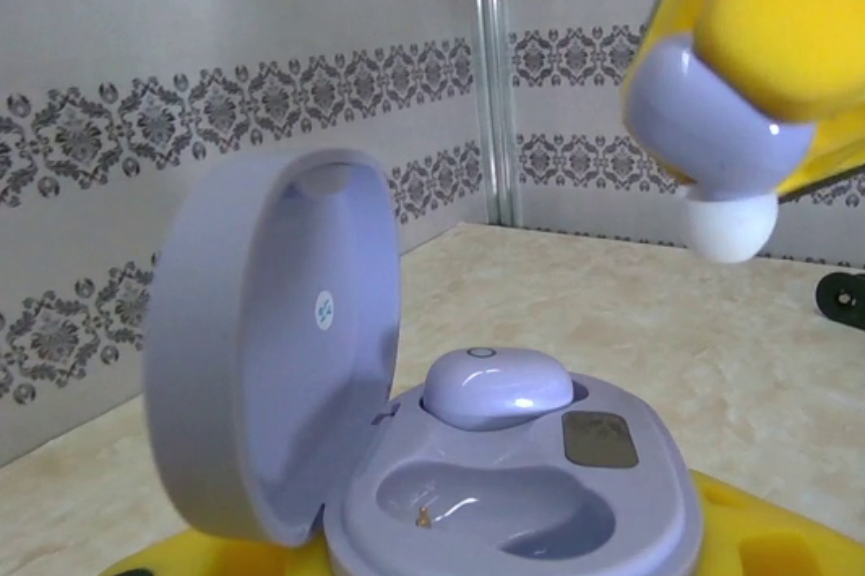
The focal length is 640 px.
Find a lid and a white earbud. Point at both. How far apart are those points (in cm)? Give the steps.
Lid: pixel (271, 333), depth ≈ 7.2 cm
White earbud: pixel (481, 390), depth ≈ 8.5 cm
Offset in the image plane ≈ 2.5 cm
Depth offset = 8.5 − 7.2 = 1.3 cm
Distance = √(offset in the image plane² + depth offset²) = √(2.5² + 1.3²) = 2.8 cm
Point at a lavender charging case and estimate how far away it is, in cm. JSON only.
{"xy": [554, 545], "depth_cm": 6.8}
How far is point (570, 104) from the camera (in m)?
0.844
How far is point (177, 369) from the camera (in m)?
0.051
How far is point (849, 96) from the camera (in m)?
0.065
